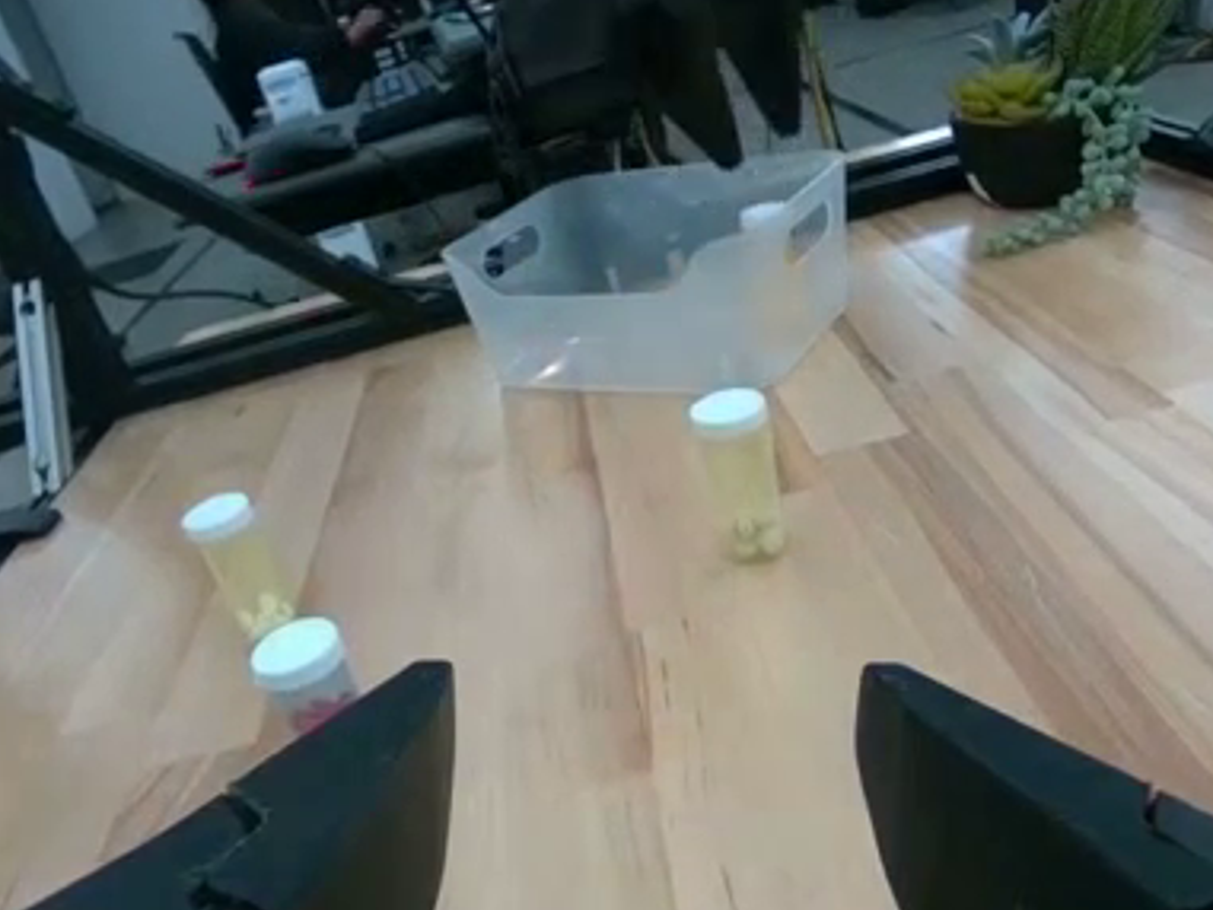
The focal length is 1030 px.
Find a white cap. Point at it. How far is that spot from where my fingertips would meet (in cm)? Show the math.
Where the fingertips would meet: pixel (672, 700), depth ≈ 10.9 cm
White cap: pixel (300, 650), depth ≈ 29.7 cm
Forward = object depth − fingertip depth = 29.7 − 10.9 = 18.8 cm
Right of the fingertips ≈ -8.9 cm
Down from the fingertips ≈ 1.8 cm
Distance = √(forward² + right² + down²) = √(18.8² + (-8.9)² + 1.8²) = 20.9 cm
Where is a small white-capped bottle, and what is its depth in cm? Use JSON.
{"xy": [730, 418], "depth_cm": 35.6}
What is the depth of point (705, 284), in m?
0.485
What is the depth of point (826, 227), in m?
0.526
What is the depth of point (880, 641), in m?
0.329
